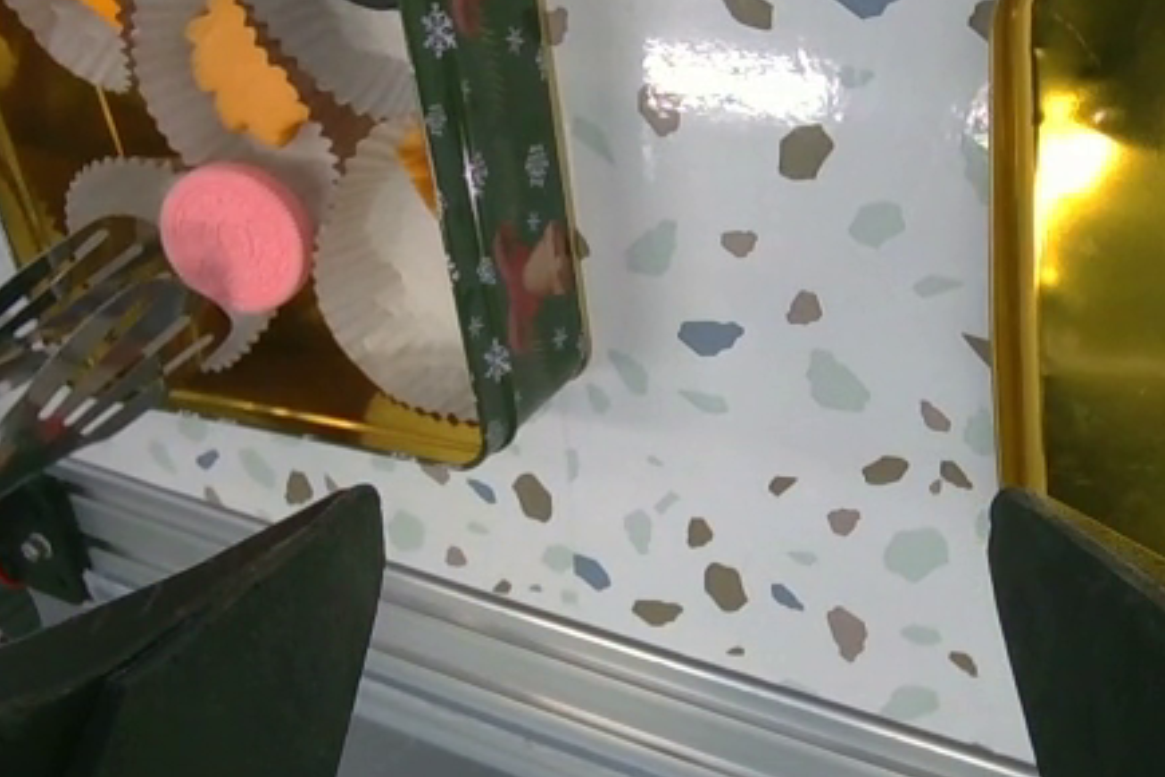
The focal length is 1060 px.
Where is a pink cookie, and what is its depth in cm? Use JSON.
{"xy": [234, 234], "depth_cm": 30.5}
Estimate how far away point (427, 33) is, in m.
0.226
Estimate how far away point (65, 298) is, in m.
0.304
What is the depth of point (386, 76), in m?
0.268
